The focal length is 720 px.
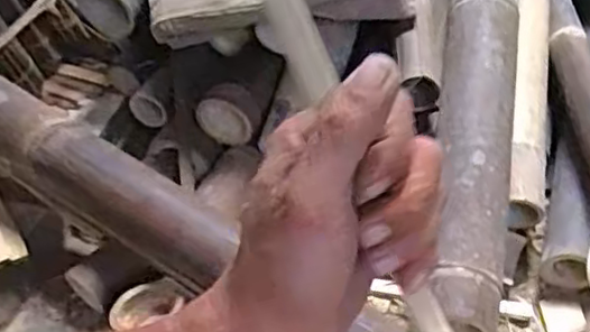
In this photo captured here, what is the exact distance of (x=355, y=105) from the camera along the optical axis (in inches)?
10.91

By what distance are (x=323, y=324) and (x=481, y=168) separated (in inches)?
17.06

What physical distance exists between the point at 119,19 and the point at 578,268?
2.185 ft

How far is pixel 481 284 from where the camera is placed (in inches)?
25.21

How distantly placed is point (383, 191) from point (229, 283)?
7.3 centimetres

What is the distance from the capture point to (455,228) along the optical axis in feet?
2.193

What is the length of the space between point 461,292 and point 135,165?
1.260 ft

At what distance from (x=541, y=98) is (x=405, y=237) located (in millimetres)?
579

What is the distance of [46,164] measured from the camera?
808 mm

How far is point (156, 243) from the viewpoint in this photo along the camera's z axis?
0.799 metres

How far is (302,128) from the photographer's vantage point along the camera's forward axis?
0.982ft

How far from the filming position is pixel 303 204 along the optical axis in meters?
0.278

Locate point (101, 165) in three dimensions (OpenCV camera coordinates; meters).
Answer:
(-0.196, 0.002, 0.803)

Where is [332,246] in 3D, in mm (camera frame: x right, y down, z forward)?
(15, 31, 281)

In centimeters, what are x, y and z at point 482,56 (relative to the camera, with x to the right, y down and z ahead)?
(20.4, -11.9, 77.8)

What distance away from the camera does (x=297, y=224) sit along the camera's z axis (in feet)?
0.916

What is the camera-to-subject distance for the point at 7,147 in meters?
0.849
